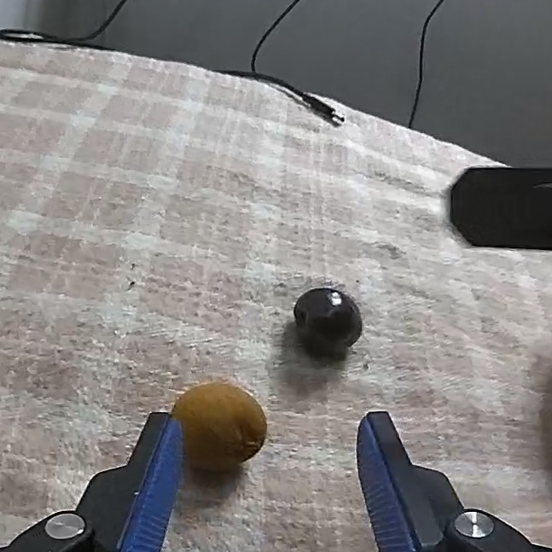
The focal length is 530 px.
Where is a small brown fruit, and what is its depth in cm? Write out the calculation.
Pixel: (220, 418)
Edge pixels: (208, 382), (234, 468)
Size in pixels = sqrt((234 - 208)^2 + (468 - 382)^2) = 90 px
Real size ≈ 2.5 cm
Depth = focal length * real size / size in pixels = 530 * 2.5 / 90 = 14.7 cm
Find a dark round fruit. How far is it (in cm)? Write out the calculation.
Pixel: (329, 326)
Edge pixels: (322, 287), (335, 355)
Size in pixels = sqrt((335 - 322)^2 + (355 - 287)^2) = 69 px
Real size ≈ 2.4 cm
Depth = focal length * real size / size in pixels = 530 * 2.4 / 69 = 18.4 cm
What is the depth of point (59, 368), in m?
0.151
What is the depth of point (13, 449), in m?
0.129
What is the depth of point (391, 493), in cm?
8.8
